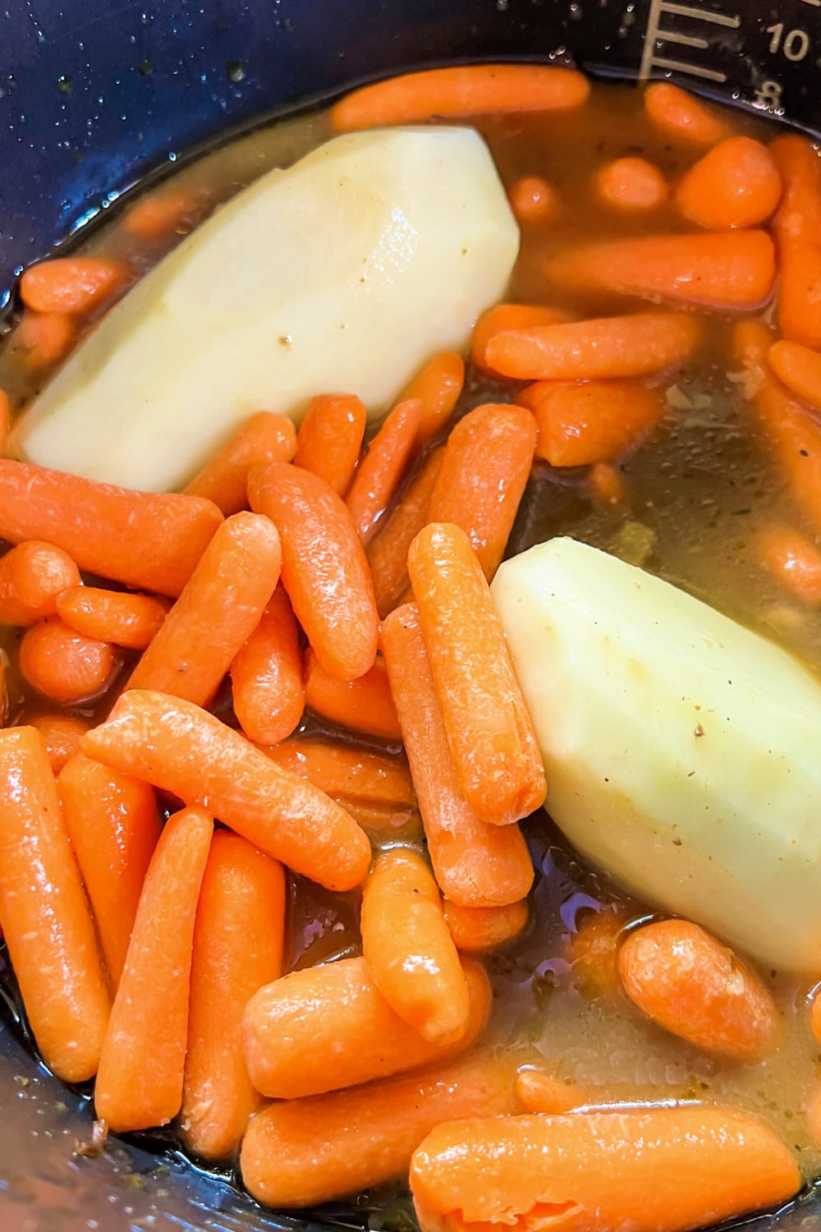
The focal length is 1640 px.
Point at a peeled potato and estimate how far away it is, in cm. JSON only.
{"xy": [285, 305], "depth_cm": 31.2}
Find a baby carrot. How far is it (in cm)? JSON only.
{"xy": [228, 988], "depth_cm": 26.3}
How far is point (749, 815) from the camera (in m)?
0.265
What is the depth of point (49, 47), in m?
0.329
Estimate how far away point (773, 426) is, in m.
0.317
